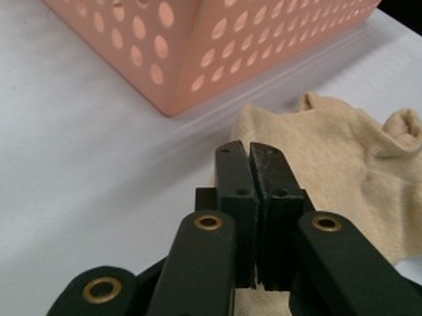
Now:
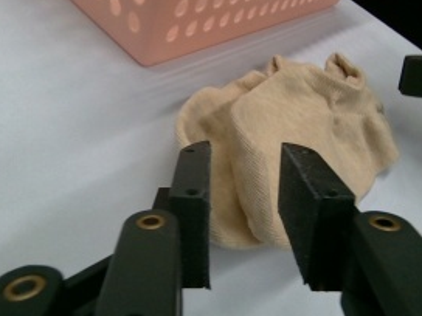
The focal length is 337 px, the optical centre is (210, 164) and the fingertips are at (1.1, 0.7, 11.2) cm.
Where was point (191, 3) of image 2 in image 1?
[219, 51]
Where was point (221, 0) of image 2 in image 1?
[249, 42]
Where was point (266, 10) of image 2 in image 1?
[295, 40]
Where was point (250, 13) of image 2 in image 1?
[279, 46]
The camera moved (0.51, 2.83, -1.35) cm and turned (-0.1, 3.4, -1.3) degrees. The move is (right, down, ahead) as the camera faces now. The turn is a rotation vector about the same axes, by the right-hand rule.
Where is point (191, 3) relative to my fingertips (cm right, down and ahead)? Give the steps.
Match in image 1: (219, 51)
Lens distortion: small
Corrected for the turn = (219, 51) rotated by (0.1, -3.4, 1.3) degrees = (202, 50)
Shift in y = 50 - 3 = 47 px
Pixels from centre = 50 - 164 = -114 px
Depth = (focal length · move down - pixels from centre · move ahead) / shift = (337 · 2.83 - (-114) · (-1.35)) / 47 = (953.71 - 153.9) / 47 = 799.81 / 47 = 17.0 cm
Right of the camera = (x - centre x) · depth / focal length = (191 - 210) · 17.0 / 337 = -1.0 cm
Down from the camera = (y - centre y) · depth / focal length = (3 - 164) · 17.0 / 337 = -8.1 cm
From the fingertips = (right, down, depth) - fingertips = (-1.0, -8.1, 17.0) - (1.1, 0.7, 11.2) = (-2.1, -8.8, 5.8) cm
Between the fingers? no
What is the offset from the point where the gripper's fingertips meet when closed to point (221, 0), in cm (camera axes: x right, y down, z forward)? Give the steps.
Match in image 1: (249, 42)
Lens distortion: small
Corrected for the turn = (249, 42) rotated by (0.1, -3.4, 1.3) degrees = (232, 43)
Shift in y = 43 - 0 = 43 px
Pixels from centre = 43 - 164 = -121 px
Depth = (focal length · move down - pixels from centre · move ahead) / shift = (337 · 2.83 - (-121) · (-1.35)) / 43 = (953.71 - 163.35) / 43 = 790.36 / 43 = 18.4 cm
Right of the camera = (x - centre x) · depth / focal length = (221 - 210) · 18.4 / 337 = 0.6 cm
Down from the camera = (y - centre y) · depth / focal length = (0 - 164) · 18.4 / 337 = -9.0 cm
From the fingertips = (right, down, depth) - fingertips = (0.6, -9.0, 18.4) - (1.1, 0.7, 11.2) = (-0.5, -9.7, 7.2) cm
Between the fingers? no
